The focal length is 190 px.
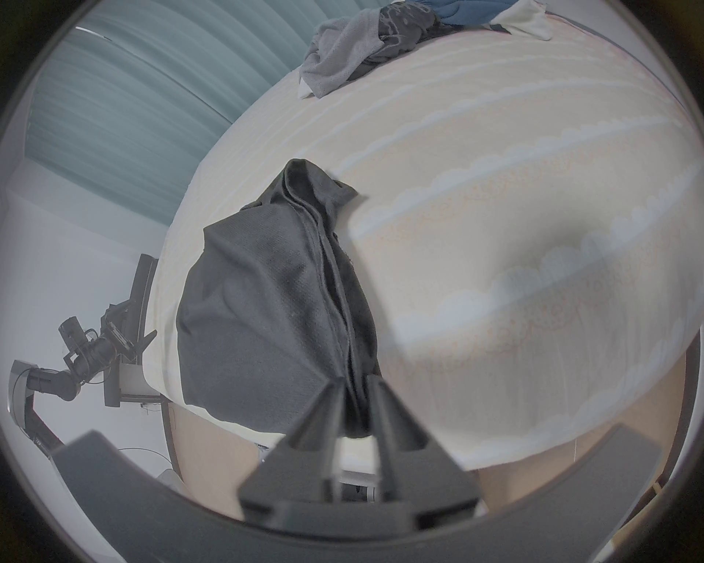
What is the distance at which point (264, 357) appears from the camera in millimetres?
128

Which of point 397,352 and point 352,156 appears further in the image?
point 352,156

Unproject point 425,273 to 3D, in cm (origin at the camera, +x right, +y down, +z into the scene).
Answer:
(4.1, -0.5, 10.1)

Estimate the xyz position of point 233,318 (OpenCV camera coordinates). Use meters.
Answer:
(-0.108, 0.033, 0.155)

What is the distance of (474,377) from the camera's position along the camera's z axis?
0.248ft

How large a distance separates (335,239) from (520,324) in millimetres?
118

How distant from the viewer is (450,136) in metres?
0.114

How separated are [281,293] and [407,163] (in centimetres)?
13.0

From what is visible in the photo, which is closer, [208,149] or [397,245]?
[397,245]

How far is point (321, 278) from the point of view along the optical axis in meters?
0.116

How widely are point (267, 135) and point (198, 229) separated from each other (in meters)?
0.268

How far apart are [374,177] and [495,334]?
13.4 centimetres

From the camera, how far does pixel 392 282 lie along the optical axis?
0.109m

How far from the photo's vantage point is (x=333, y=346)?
10.5 cm

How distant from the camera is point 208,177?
0.535 metres

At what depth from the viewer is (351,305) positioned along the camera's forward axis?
0.106m

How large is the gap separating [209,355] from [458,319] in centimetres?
22.4

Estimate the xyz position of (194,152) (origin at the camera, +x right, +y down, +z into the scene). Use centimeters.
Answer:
(-135.7, -112.3, 114.4)

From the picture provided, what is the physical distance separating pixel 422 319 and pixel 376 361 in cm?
3.4

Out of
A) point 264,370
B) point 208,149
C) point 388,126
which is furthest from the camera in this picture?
point 208,149

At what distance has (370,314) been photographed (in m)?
0.107

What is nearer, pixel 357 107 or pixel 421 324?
pixel 421 324

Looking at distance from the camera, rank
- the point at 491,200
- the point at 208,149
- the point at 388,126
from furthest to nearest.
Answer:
1. the point at 208,149
2. the point at 388,126
3. the point at 491,200
